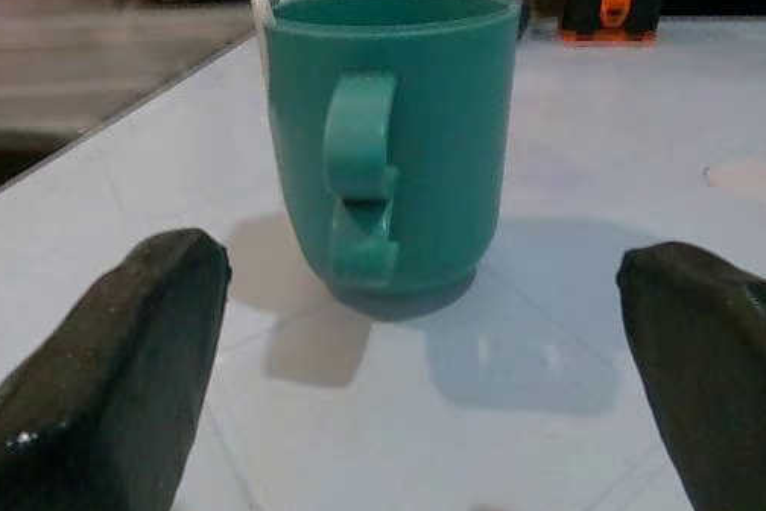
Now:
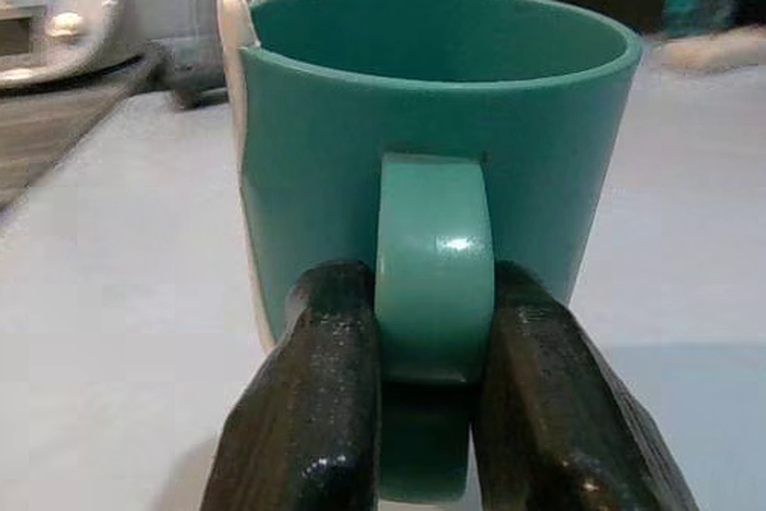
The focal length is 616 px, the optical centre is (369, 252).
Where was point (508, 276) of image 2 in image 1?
on the gripper
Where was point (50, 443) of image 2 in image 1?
out of view
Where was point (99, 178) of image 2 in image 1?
[191, 118]
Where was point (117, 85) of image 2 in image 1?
hidden
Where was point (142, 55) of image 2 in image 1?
out of view
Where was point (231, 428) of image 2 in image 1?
on the gripper
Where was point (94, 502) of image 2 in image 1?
out of view
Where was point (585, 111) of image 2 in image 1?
on the gripper
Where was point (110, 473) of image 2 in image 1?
out of view
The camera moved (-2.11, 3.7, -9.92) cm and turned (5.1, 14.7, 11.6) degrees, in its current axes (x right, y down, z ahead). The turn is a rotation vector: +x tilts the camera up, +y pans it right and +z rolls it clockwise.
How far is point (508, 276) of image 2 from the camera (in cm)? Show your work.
In image 1: it moves with the camera, so can't triangulate
Estimated depth: about 8.2 cm
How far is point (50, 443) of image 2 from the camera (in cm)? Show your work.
In image 1: out of view, so can't triangulate
Estimated depth: about 20.3 cm
